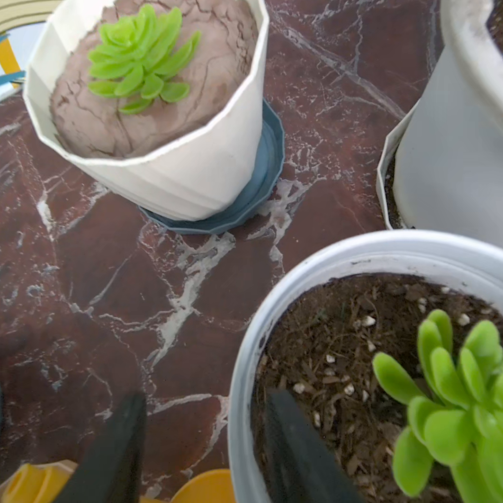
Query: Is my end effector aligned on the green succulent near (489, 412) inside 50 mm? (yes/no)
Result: no
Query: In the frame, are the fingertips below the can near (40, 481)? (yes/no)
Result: no
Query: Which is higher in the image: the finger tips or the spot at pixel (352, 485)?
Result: the finger tips
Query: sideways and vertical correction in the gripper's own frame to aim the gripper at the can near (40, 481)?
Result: left: 7.3 cm and down: 7.1 cm
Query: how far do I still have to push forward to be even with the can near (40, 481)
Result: 1.5 cm
